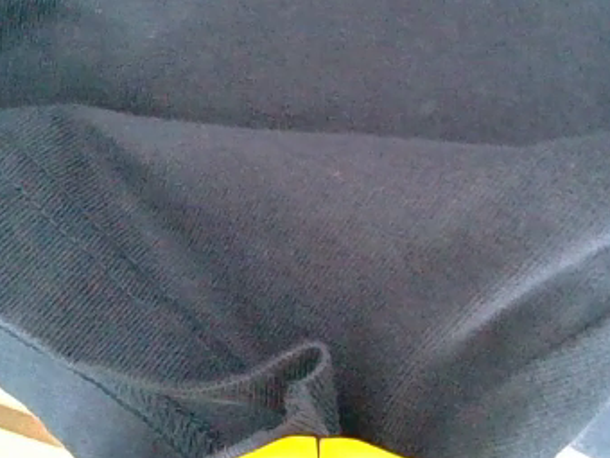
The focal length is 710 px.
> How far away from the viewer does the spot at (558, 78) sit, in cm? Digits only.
13.8
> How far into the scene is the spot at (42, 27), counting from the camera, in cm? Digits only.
12.9
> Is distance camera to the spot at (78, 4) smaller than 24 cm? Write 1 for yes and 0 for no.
1
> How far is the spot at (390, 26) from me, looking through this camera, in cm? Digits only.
13.4
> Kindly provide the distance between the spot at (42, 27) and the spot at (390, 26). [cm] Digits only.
6.5
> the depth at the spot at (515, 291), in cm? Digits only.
12.9
